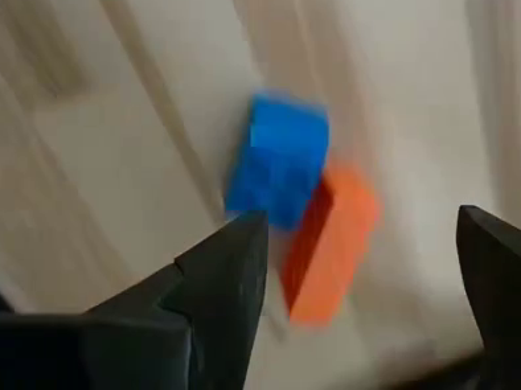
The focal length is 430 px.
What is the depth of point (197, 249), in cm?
8.1
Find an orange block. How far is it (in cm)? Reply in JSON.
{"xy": [331, 243], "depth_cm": 17.4}
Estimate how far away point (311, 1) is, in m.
0.164
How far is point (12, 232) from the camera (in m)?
0.181
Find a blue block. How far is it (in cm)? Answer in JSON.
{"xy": [278, 159], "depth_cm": 16.6}
